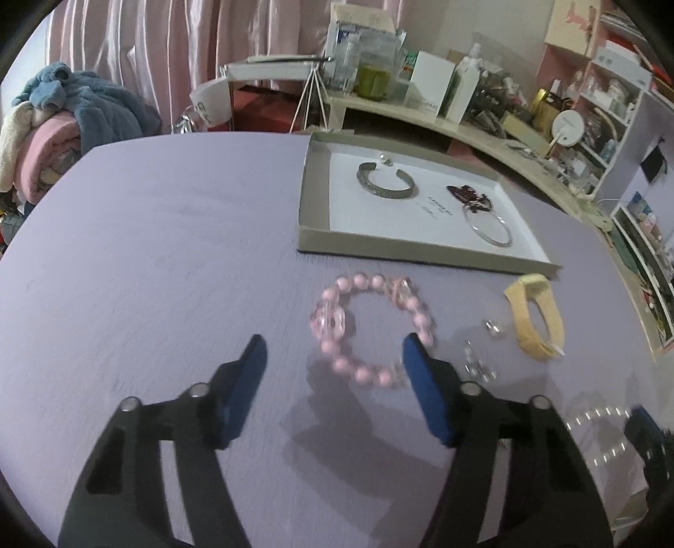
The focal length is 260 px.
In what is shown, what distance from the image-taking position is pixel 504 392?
150mm

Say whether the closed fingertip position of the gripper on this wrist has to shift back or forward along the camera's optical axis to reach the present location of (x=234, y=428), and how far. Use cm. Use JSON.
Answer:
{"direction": "back", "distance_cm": 6.2}

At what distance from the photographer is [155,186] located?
0.752ft

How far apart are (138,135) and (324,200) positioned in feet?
3.156

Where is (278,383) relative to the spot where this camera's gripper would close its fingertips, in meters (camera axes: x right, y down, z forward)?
(-0.033, 0.028, 0.007)

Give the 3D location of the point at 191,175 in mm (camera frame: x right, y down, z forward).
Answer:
(-166, -115, 248)

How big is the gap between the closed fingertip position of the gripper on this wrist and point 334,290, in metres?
0.053

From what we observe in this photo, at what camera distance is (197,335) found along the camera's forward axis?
146 millimetres

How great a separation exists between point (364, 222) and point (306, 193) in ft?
0.208

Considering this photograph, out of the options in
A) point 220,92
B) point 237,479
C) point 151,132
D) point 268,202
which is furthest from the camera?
point 151,132

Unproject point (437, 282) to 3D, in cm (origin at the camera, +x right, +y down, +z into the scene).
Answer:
(8.4, 0.5, 20.3)

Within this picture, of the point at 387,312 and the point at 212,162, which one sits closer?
the point at 387,312

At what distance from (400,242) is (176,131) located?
768 millimetres

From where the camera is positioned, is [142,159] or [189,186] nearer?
[189,186]

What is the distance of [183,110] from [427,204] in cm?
102.2

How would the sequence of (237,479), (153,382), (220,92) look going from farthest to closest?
(220,92) → (153,382) → (237,479)

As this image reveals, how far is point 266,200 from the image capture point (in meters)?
0.233

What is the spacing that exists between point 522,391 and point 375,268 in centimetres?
16.1

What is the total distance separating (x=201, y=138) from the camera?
12.14 inches

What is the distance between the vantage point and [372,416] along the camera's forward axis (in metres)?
0.134

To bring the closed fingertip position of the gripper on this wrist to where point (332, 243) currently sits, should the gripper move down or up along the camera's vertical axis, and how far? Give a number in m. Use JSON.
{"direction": "up", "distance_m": 0.059}

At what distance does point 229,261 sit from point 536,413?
0.663 ft

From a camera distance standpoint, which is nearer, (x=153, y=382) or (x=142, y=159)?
(x=153, y=382)

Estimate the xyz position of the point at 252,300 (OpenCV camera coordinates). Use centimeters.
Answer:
(-5.7, 1.7, 16.8)

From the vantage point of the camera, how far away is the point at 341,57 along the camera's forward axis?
1.571ft

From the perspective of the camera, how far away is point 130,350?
0.419 ft

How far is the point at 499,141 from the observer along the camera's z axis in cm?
65.7
